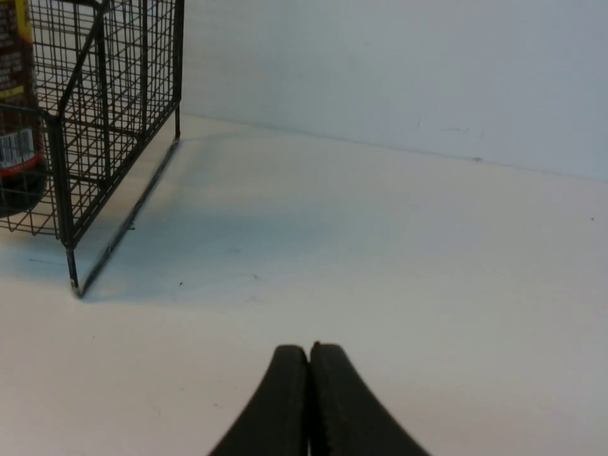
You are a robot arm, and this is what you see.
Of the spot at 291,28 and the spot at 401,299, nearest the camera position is the spot at 401,299.
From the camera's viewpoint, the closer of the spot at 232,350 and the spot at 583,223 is the spot at 232,350.
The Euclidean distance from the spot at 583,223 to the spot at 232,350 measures 0.348 meters.
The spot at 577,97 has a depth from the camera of 0.545 meters.
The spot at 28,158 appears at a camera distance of 0.333 meters.
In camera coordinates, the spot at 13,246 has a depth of 0.380 meters.
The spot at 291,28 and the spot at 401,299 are 0.282 meters apart.
